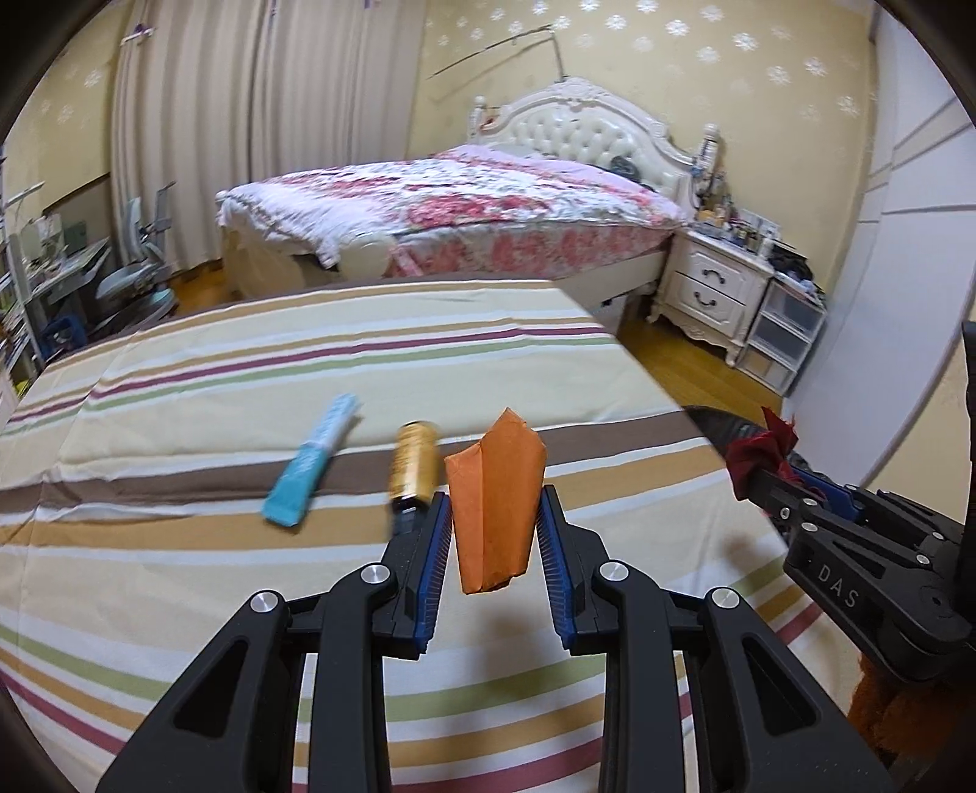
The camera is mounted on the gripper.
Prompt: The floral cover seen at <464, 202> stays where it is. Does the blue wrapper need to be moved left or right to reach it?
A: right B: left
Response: A

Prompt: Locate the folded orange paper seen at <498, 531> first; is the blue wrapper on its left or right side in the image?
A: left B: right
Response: A

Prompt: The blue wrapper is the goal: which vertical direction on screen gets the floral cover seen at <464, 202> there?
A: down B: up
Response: A

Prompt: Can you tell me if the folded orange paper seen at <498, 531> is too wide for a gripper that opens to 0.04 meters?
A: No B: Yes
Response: A

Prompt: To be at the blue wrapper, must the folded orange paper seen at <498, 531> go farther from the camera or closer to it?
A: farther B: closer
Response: A

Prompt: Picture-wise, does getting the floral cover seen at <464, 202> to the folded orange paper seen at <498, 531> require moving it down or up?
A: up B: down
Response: B

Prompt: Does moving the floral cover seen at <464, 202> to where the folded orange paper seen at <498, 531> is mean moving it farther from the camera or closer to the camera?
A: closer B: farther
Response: A

